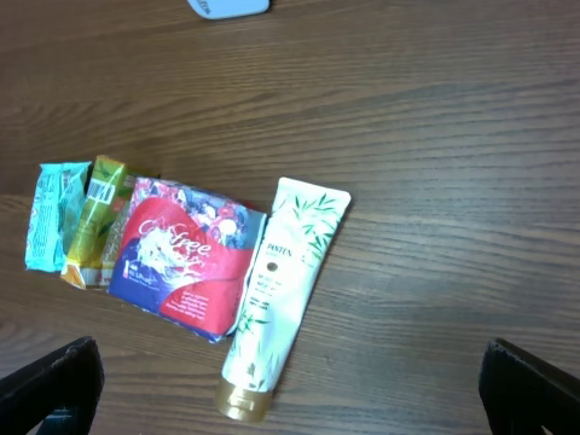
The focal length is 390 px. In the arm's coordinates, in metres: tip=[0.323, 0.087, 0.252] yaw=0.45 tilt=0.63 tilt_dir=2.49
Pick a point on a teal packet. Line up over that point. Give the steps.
Teal packet: at (59, 191)
Going straight down, the gripper lands at: (383, 292)
Gap right in the image ≈ -0.362 m
Gap up in the image ≈ 0.105 m
Image right, in the arm's axes = (cos(yaw), sin(yaw)) = (cos(0.45), sin(0.45)) = (0.900, 0.435)
Image up, in the arm's axes = (-sin(yaw), cos(yaw)) = (-0.435, 0.900)
Move = gap right * image right + gap up * image up = -0.362 * (0.900, 0.435) + 0.105 * (-0.435, 0.900) = (-0.371, -0.063) m
New position = tip + move = (0.323, 0.087) + (-0.371, -0.063) = (-0.048, 0.024) m
Length of the move = sqrt((-0.371)^2 + (-0.063)^2) = 0.376 m
Lined up before the move (within 0.02 m)? 0.376 >= 0.02, so no
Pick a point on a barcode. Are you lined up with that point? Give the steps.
Barcode: at (100, 189)
Going straight down, the gripper lands at: (383, 292)
Gap right in the image ≈ -0.264 m
Gap up in the image ≈ 0.095 m
Image right, in the arm's axes = (cos(yaw), sin(yaw)) = (cos(0.45), sin(0.45)) = (0.900, 0.435)
Image up, in the arm's axes = (-sin(yaw), cos(yaw)) = (-0.435, 0.900)
Move = gap right * image right + gap up * image up = -0.264 * (0.900, 0.435) + 0.095 * (-0.435, 0.900) = (-0.279, -0.029) m
New position = tip + move = (0.323, 0.087) + (-0.279, -0.029) = (0.044, 0.058) m
Length of the move = sqrt((-0.279)^2 + (-0.029)^2) = 0.281 m
Lined up (within 0.02 m)? 0.281 >= 0.02, so no
